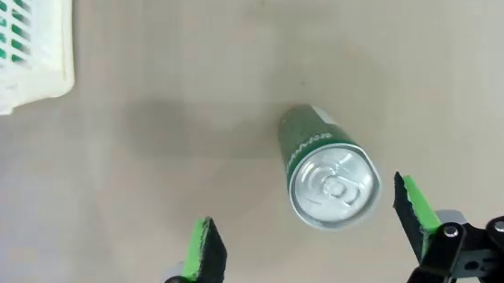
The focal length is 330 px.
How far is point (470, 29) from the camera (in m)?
0.296
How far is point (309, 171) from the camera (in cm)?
17.3
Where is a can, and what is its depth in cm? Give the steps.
Pixel: (334, 184)
Edge pixels: (287, 183), (359, 147)
Apparent size = √((359 - 287)² + (183 - 147)²) = 80 px
Physical size ≈ 4.3 cm
Depth = focal length × physical size / apparent size = 330 × 4.3 / 80 = 17.7 cm
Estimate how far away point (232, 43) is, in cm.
28.1
